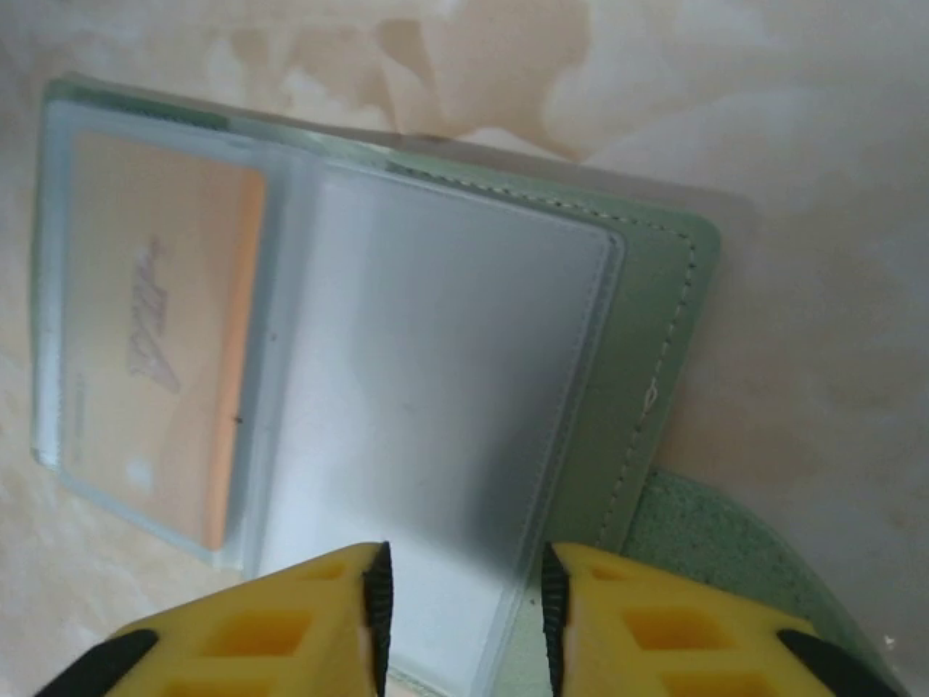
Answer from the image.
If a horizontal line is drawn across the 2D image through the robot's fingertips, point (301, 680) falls below it.
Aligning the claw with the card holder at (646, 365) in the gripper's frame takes 2.8 cm to the right and 3.2 cm up.
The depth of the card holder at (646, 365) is 9.0 cm.
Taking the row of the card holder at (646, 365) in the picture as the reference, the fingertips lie below it.
